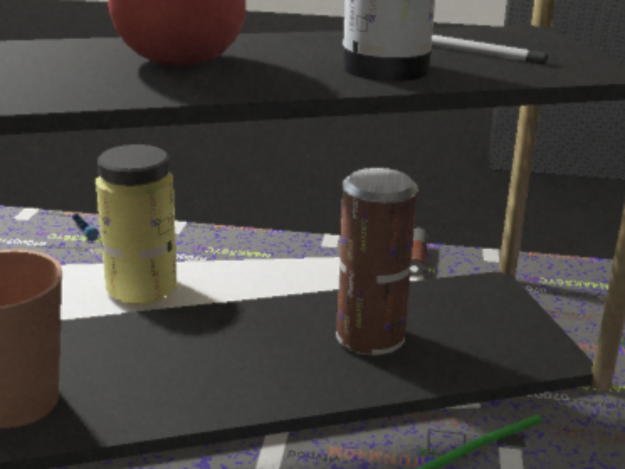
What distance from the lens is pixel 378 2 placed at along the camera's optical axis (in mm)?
492

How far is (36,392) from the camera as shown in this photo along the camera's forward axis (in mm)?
556

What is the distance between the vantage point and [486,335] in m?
0.67

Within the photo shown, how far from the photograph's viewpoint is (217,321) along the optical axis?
679mm

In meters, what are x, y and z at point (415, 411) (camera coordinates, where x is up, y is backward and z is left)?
(-0.123, -0.600, -0.072)

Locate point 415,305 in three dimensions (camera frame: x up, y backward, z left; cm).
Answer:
(-5.8, -70.8, -8.6)

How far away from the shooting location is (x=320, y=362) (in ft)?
2.08

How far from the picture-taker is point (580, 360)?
2.108ft

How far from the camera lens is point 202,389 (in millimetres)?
602

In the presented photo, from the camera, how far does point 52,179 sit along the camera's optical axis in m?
2.74

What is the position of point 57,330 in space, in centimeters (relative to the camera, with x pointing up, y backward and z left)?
(-6.2, -55.6, 16.4)

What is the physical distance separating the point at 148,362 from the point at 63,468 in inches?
4.13

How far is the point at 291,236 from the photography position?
33.16 inches
